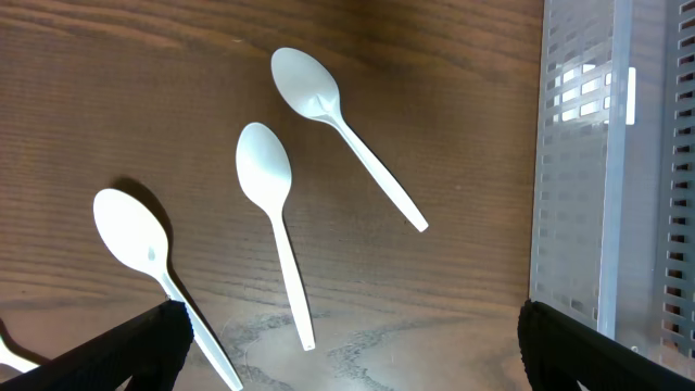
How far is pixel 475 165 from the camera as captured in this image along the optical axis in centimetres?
26.7

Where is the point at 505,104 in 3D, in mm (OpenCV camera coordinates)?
(119, -70, 269)

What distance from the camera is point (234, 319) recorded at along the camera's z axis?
0.831 feet

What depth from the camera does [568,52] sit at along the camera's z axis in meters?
0.25

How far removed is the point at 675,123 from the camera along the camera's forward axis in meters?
0.27

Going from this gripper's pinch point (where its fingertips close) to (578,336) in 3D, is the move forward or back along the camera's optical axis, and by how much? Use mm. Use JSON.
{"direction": "back", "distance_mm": 24}

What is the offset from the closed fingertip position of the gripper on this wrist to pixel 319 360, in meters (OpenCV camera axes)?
(-0.021, 0.087, 0.164)

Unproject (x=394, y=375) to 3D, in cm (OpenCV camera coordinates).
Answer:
(3.3, 13.5, 26.4)

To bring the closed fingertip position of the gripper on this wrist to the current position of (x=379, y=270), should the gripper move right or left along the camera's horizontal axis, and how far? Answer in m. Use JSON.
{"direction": "right", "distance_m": 0.023}

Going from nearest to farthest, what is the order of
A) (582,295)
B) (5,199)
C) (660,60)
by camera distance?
1. (582,295)
2. (5,199)
3. (660,60)

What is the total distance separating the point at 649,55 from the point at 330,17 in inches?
9.90

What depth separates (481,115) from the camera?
0.27m

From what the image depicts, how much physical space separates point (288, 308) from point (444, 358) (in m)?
0.12

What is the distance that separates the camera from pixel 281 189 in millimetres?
252

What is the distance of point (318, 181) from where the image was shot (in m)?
0.26

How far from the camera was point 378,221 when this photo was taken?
0.857 ft

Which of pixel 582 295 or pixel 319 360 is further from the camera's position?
pixel 319 360

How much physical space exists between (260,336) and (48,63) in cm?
24.0

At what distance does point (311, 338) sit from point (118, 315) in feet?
0.45

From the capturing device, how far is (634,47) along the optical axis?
0.896 feet

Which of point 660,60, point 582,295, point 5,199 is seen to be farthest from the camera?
point 660,60

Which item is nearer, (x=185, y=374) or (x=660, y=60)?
(x=185, y=374)

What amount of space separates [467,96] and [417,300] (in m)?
0.16

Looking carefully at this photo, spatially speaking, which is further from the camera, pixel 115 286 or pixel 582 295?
pixel 115 286

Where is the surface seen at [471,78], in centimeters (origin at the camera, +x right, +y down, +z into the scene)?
(9.2, -8.9, 26.6)

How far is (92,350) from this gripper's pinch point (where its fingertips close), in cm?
5.6

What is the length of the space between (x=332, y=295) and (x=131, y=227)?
14.7cm
